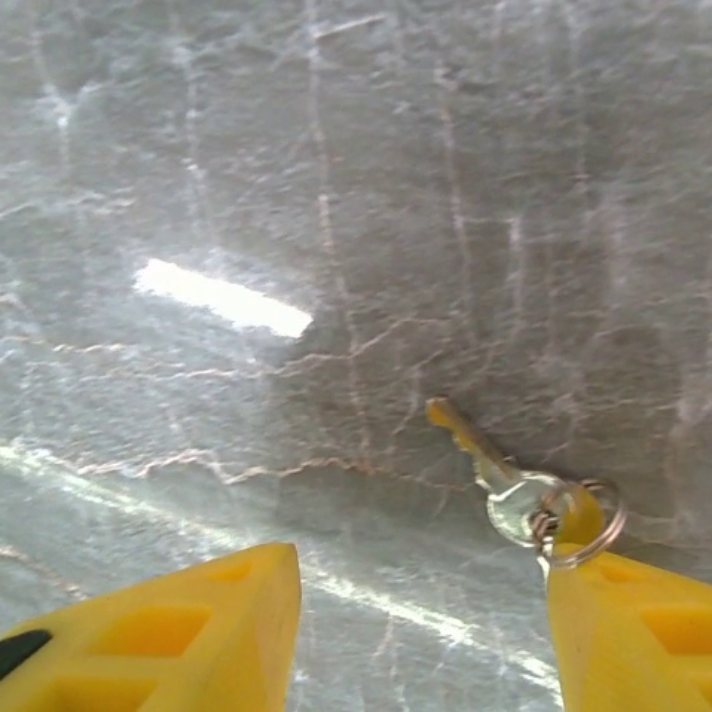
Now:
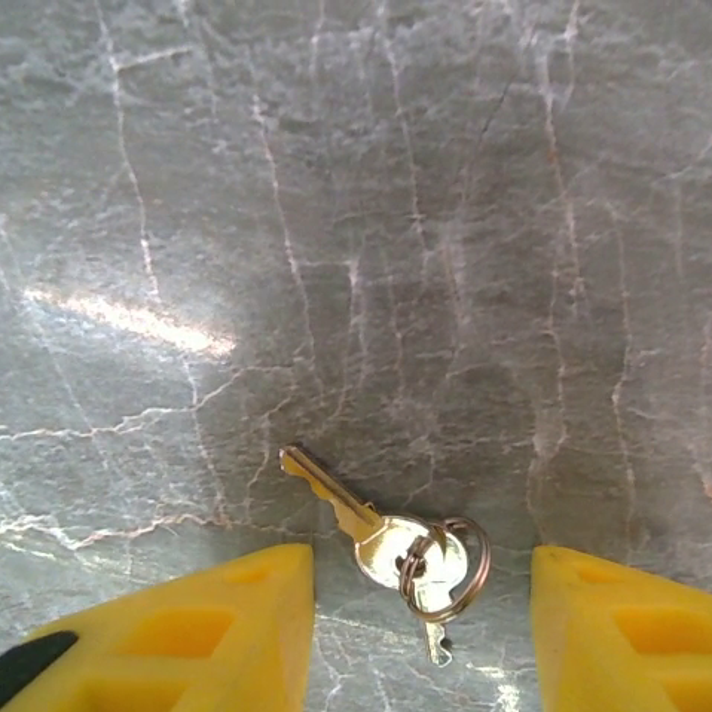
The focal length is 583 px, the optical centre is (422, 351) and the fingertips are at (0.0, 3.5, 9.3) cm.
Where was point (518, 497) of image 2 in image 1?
[656, 462]
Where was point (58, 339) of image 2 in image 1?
[237, 285]
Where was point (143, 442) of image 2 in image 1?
[301, 386]
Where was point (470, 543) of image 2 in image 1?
[604, 506]
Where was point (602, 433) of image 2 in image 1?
out of view
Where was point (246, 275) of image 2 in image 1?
[413, 230]
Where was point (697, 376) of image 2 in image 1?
out of view
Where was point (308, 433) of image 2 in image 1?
[455, 385]
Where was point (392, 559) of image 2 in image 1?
[525, 516]
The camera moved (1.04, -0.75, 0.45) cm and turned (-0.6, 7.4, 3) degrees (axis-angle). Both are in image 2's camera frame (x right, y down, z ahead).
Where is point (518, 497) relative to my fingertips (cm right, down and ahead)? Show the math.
In image 1: (656, 462)
Lens distortion: small
Without the rotation = (656, 462) rotated by (0.6, -7.4, -3) degrees = (577, 441)
Shift in x = 577 - 518 = 59 px
Pixels from centre = 577 - 422 = 155 px
Depth = (focal length * move right - pixels from centre * move ahead) / shift = (583 * 1.04 - 155 * 0.45) / 59 = (606.32 - 69.75) / 59 = 536.57 / 59 = 9.1 cm
Right of the camera = (x - centre x) * depth / focal length = (518 - 422) * 9.1 / 583 = 1.5 cm
Down from the camera = (y - centre y) * depth / focal length = (497 - 351) * 9.1 / 583 = 2.3 cm
Offset = (right, down, depth) - fingertips = (1.5, 2.3, 9.1) - (0.0, 3.5, 9.3) = (1.5, -1.2, -0.2) cm
If I closed now, would that point be between the fingertips? maybe
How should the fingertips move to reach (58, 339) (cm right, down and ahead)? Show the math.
In image 1: (237, 285)
Lens distortion: small
Without the rotation = (237, 285) rotated by (0.6, -7.4, -3) degrees = (146, 288)
Shift in x = 146 - 58 = 88 px
Pixels from centre = 146 - 422 = -276 px
Depth = (focal length * move right - pixels from centre * move ahead) / shift = (583 * 1.04 - (-276) * 0.45) / 88 = (606.32 - (-124.2)) / 88 = 730.52 / 88 = 8.3 cm
Right of the camera = (x - centre x) * depth / focal length = (58 - 422) * 8.3 / 583 = -5.2 cm
Down from the camera = (y - centre y) * depth / focal length = (339 - 351) * 8.3 / 583 = -0.2 cm
Offset = (right, down, depth) - fingertips = (-5.2, -0.2, 8.3) - (0.0, 3.5, 9.3) = (-5.2, -3.7, -1.0) cm
If I closed now, would that point be between the fingertips? no
